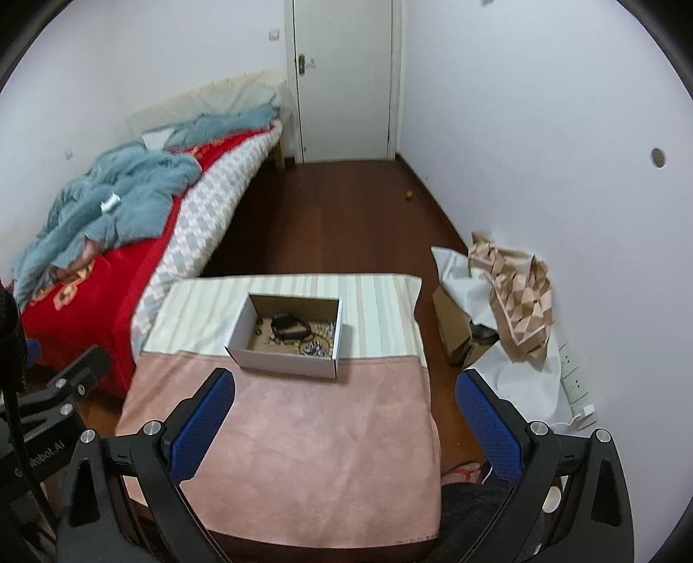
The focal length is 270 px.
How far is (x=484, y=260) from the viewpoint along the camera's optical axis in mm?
905

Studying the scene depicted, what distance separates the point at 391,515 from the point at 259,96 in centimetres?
242.9

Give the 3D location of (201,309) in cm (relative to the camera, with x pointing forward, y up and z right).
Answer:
(53.9, -3.3, -32.2)

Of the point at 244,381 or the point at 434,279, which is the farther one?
the point at 434,279

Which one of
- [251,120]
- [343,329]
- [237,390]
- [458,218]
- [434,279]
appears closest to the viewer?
[237,390]

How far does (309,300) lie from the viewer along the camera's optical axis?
1.549 feet

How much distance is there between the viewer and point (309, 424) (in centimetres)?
38.4

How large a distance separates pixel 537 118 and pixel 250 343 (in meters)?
1.050

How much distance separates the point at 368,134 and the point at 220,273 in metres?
1.784

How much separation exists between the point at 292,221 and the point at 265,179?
79.7cm

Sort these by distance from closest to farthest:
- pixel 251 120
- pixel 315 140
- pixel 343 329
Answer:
pixel 343 329 < pixel 251 120 < pixel 315 140

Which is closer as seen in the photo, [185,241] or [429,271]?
[185,241]

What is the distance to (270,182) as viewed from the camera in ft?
6.493

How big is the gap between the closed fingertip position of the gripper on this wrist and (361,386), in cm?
32.3

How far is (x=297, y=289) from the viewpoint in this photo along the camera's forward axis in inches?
22.73

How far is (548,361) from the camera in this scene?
0.624m

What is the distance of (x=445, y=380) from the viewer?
0.881 meters

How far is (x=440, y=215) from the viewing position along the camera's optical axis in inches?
60.18

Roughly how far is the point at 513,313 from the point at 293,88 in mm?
2229

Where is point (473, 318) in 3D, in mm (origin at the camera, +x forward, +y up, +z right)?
(813, -80, 428)

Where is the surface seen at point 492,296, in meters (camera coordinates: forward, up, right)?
(0.856, -0.006, 0.529)

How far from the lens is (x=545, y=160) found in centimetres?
58.9

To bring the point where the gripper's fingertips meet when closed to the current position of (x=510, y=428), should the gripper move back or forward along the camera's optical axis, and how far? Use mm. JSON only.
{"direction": "back", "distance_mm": 63}

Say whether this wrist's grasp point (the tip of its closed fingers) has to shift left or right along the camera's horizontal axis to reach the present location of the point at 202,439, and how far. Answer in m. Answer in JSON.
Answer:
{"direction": "left", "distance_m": 0.052}

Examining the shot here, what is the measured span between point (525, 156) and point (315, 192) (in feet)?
4.714

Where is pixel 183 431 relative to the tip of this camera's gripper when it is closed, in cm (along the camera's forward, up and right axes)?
(-6.3, -0.7, -5.3)

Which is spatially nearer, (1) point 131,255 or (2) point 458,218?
(1) point 131,255
